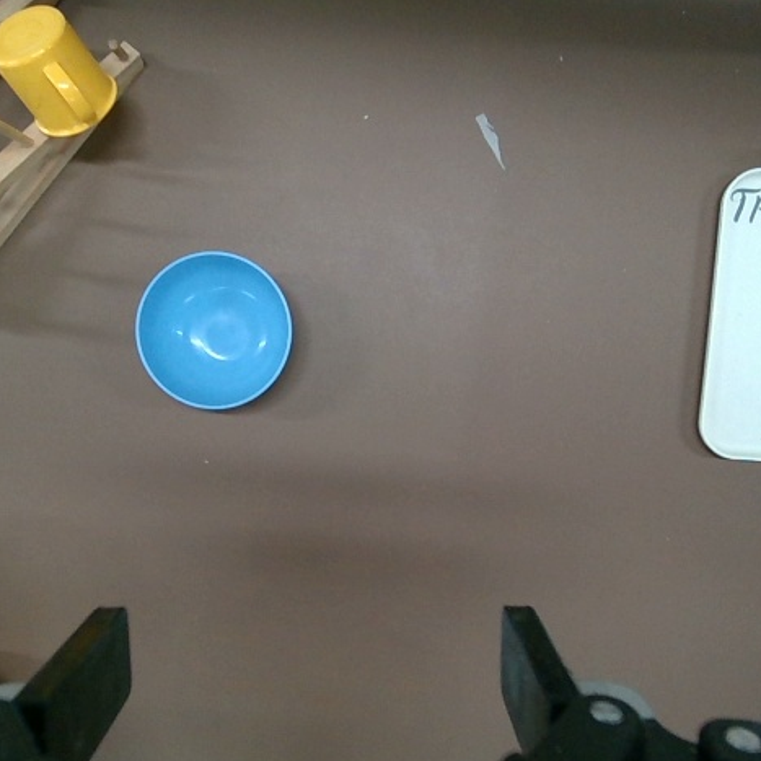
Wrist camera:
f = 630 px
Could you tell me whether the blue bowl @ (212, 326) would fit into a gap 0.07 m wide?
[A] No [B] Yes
A

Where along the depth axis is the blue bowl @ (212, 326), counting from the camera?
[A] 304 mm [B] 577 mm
B

